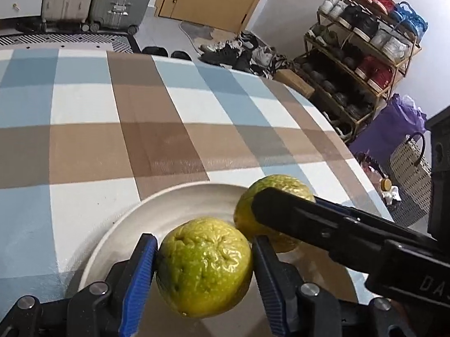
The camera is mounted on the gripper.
Input: How far away does the wrinkled green-yellow round fruit at pixel [205, 257] sit from the point where this was shot?
Output: 3.9in
Input: What gripper opening do I need for the wrinkled green-yellow round fruit at pixel [205, 257]?
Output: 1.6in
